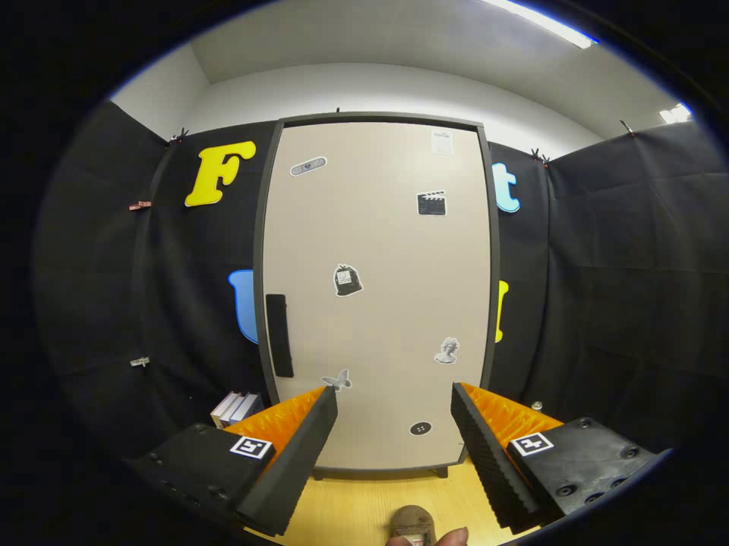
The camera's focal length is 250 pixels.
Q: Is the spot at column 557, row 346 less than 2 m out from the lens?
A: Yep.
Q: What is the depth value of the spot at column 546, row 287, in m?
A: It's roughly 0.85 m from the lens.
Q: Which is the closer of the two, the spot at column 551, row 355 or the spot at column 582, row 386?
A: The spot at column 582, row 386 is closest.
Q: Please estimate how far the spot at column 551, row 355 lies from the spot at column 209, row 307. Answer in m.
A: 1.41 m
Q: Would you say the spot at column 593, row 257 sits under 0.4 m away from the camera?
A: Nope.
Q: What's the camera depth reading for the spot at column 203, row 386, in m?
A: Close to 0.73 m.
